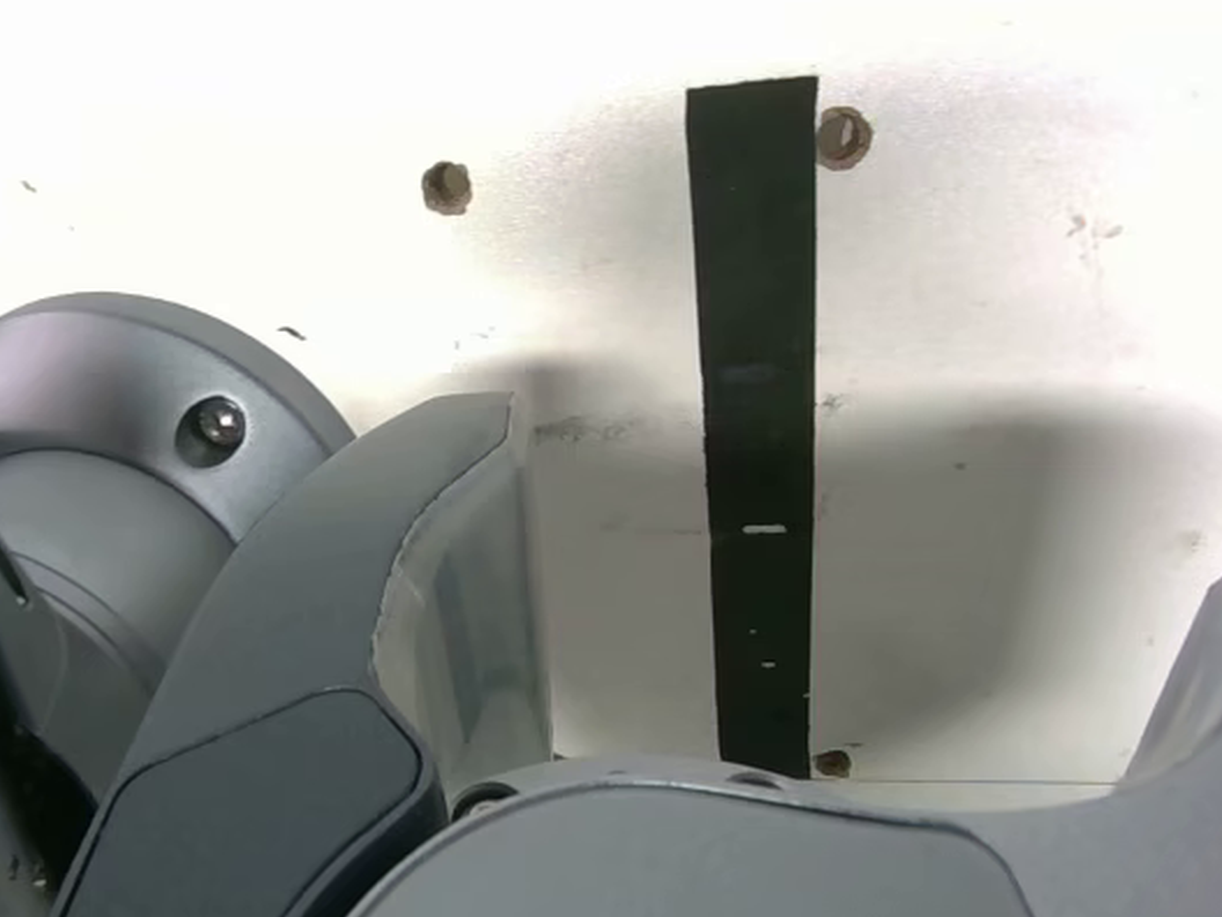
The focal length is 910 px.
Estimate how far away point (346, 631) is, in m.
0.08
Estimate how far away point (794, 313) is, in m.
0.15
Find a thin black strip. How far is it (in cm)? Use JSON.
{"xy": [748, 130], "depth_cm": 14.2}
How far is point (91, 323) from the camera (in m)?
0.16
